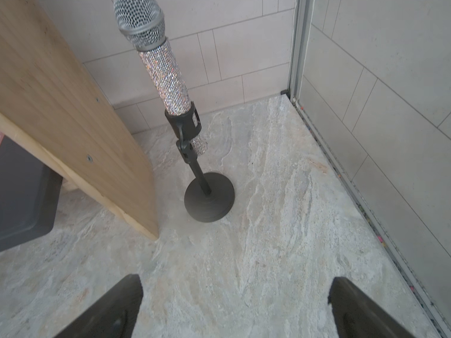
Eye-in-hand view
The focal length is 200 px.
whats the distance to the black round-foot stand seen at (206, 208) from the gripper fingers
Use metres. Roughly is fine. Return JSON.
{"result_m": 0.33}

